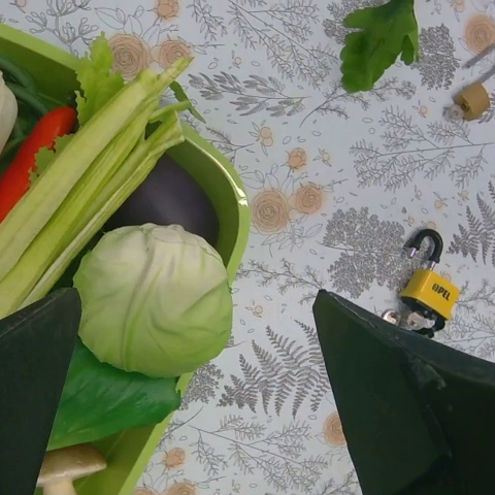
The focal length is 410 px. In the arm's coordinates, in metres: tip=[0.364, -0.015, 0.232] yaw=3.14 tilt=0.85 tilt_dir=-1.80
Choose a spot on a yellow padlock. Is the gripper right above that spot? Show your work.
Yellow padlock: at (473, 102)
Where the gripper would land: (169, 279)
Gap right in the image ≈ 0.326 m
Gap up in the image ≈ 0.153 m
Image right, in the arm's axes = (cos(yaw), sin(yaw)) = (cos(3.14), sin(3.14)) = (-1.000, 0.002)
Image up, in the arm's axes = (-sin(yaw), cos(yaw)) = (-0.002, -1.000)
Move = gap right × image right + gap up × image up = 0.326 × (-1.000, 0.002) + 0.153 × (-0.002, -1.000) = (-0.326, -0.152) m
New position = tip + move = (0.364, -0.015) + (-0.326, -0.152) = (0.038, -0.167) m
Distance to move = √((-0.326)² + (-0.152)²) = 0.360 m
Lined up (within 0.02 m)? 0.360 ≥ 0.02, so no
